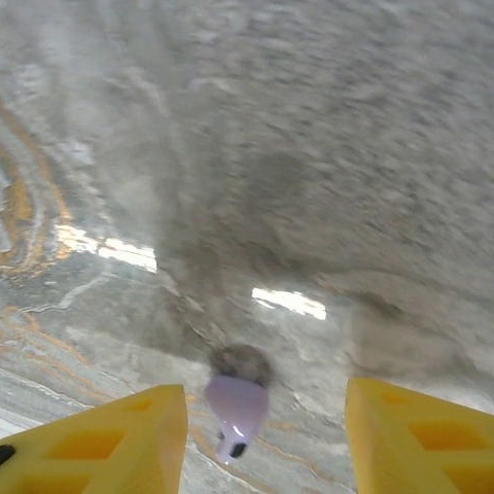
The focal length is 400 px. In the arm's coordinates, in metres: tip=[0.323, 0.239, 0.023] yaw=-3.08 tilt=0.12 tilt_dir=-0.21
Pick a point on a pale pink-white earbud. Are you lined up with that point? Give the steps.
Pale pink-white earbud: pixel (237, 400)
Going straight down, the gripper lands at: (269, 371)
Gap right in the image ≈ -0.007 m
Gap up in the image ≈ -0.007 m
Image right, in the arm's axes = (cos(yaw), sin(yaw)) = (cos(-3.08), sin(-3.08)) = (-0.998, -0.062)
Image up, in the arm's axes = (-sin(yaw), cos(yaw)) = (0.062, -0.998)
Move = gap right · image right + gap up · image up = -0.007 · (-0.998, -0.062) + (-0.007) · (0.062, -0.998) = (0.007, 0.007) m
Goal = tip + move = (0.323, 0.239) + (0.007, 0.007) = (0.330, 0.246) m
Length of the move = √(0.007² + 0.007²) = 0.010 m
Lined up (within 0.02 m)? 0.010 < 0.02, so yes
